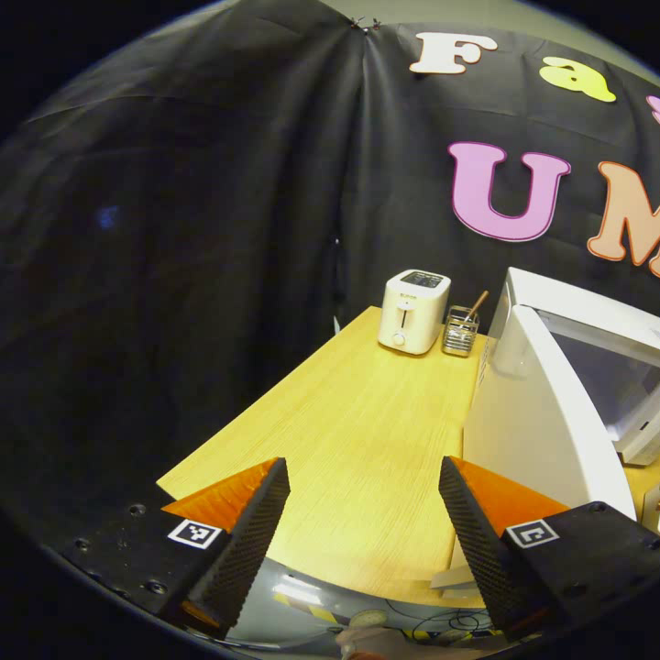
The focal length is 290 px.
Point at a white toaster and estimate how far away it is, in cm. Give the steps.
Position in the image: (416, 287)
Edge pixels: (383, 305), (443, 317)
Span in pixels = sqrt((443 - 383)**2 + (317 - 305)**2) = 61 px
Real span ~ 13.0 cm
Distance = focal length * real span / span in pixels = 290 * 13.0 / 61 = 61.8 cm
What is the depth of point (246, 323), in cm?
61.7
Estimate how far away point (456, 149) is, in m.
0.606
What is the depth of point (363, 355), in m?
0.604
